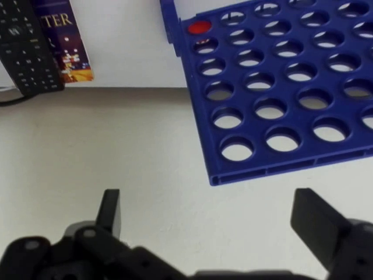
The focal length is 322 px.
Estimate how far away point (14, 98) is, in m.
0.471
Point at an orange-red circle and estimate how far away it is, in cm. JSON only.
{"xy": [199, 27], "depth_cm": 32.7}
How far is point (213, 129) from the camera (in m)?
0.259
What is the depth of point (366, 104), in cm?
24.0
